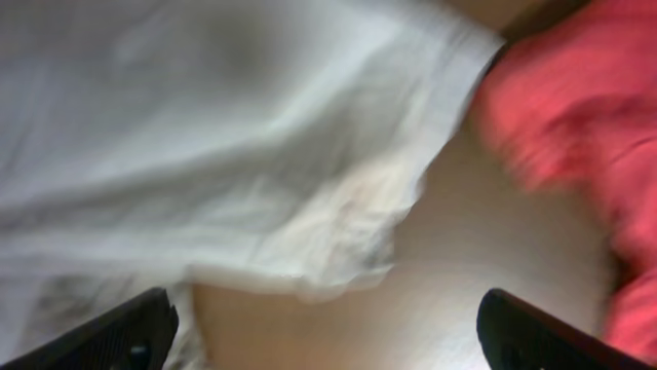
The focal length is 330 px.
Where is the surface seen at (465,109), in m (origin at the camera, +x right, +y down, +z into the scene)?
(0.113, -0.060, 0.267)

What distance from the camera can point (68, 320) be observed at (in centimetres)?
28.0

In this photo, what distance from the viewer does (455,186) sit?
270mm

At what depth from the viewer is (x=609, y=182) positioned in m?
0.236

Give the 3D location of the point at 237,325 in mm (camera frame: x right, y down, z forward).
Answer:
(-74, 118, 278)

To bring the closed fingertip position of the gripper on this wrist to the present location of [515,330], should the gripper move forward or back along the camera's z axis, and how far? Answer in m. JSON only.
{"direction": "back", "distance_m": 0.018}

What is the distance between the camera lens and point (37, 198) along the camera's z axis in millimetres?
275

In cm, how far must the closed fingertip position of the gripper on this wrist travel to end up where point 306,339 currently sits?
20.7

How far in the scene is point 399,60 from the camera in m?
0.266

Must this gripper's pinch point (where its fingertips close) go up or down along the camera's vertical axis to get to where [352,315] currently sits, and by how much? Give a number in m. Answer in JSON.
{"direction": "down", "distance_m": 0.074}

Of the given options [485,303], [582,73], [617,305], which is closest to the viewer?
[485,303]

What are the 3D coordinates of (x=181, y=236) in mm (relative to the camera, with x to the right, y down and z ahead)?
(-120, 44, 275)

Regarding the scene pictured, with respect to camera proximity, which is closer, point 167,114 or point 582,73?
point 582,73

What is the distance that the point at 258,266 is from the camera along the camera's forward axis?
0.275m

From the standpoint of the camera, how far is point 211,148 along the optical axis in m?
0.271

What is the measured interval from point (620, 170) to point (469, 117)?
0.355ft

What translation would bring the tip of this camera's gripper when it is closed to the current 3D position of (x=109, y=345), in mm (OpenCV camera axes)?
(-44, -2, -27)

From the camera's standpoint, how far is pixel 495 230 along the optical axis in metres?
0.271

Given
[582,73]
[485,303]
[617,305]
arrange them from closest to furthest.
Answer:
[485,303] < [582,73] < [617,305]

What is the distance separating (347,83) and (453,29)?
0.095m

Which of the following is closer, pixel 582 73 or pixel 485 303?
pixel 485 303

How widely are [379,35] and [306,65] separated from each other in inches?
2.48

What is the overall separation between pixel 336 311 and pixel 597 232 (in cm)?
22.4

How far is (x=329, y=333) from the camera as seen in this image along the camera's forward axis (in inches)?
10.91

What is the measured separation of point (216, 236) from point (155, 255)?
54 millimetres

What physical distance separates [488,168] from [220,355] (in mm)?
271
